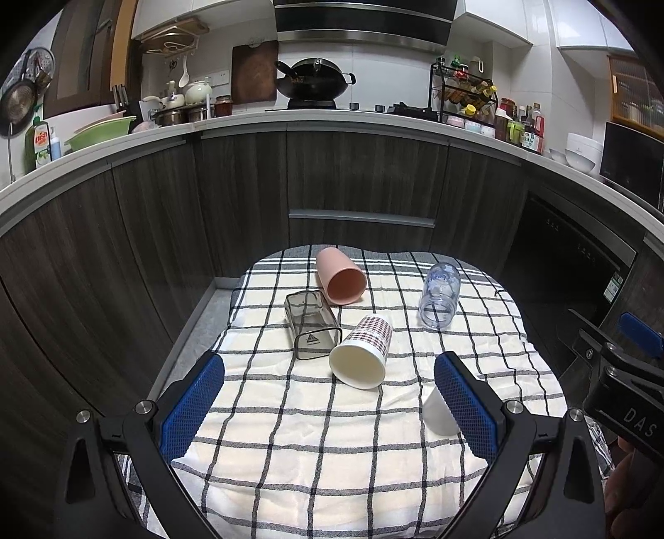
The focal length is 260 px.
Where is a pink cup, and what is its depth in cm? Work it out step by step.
Position in the image: (344, 281)
Opposite edges: (331, 247), (351, 302)
Apparent size = √((351 - 331)² + (302 - 247)²) = 59 px
Real size ≈ 11.4 cm
Depth = focal length × real size / apparent size = 260 × 11.4 / 59 = 50.2 cm
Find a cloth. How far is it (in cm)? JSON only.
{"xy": [294, 453], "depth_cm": 23.7}
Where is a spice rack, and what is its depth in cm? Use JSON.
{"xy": [446, 90], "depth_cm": 94.9}
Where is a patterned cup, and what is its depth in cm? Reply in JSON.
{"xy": [358, 360], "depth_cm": 29.9}
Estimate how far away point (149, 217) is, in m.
0.63
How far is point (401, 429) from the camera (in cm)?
26.4
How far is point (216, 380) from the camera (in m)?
0.10
